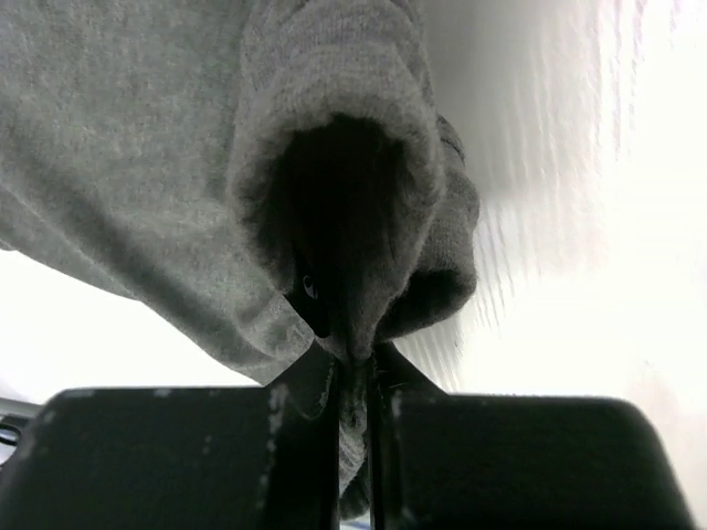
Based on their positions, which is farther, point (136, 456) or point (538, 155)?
point (538, 155)

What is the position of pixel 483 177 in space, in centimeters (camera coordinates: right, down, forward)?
(4.7, -3.6, 15.8)

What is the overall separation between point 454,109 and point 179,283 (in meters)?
0.17

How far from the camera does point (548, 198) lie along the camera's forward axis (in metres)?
0.15

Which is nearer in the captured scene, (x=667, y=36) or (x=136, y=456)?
(x=136, y=456)

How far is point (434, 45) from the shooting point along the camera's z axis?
0.14 m

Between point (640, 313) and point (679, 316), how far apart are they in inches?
0.55

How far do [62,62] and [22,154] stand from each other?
0.06 m

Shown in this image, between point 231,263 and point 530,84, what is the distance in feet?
0.52

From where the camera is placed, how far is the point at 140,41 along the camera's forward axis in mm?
166

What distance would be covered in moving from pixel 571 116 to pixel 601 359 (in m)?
0.12

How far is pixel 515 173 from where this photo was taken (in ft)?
0.50

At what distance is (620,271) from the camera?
161 mm

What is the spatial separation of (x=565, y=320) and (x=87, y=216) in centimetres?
25.5

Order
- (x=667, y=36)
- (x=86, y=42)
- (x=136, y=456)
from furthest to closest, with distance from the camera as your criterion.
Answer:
(x=86, y=42), (x=667, y=36), (x=136, y=456)

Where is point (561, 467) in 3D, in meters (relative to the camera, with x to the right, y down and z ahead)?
(0.016, 0.015, 0.032)

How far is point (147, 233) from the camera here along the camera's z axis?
226 millimetres

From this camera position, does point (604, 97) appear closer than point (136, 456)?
No

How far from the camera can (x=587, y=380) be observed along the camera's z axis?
0.20 metres

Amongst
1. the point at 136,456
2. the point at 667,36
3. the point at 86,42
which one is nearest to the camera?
the point at 136,456

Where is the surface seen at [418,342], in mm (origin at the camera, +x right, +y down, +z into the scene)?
(32, 38, 226)

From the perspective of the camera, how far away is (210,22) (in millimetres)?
154

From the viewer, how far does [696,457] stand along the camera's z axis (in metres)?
0.21
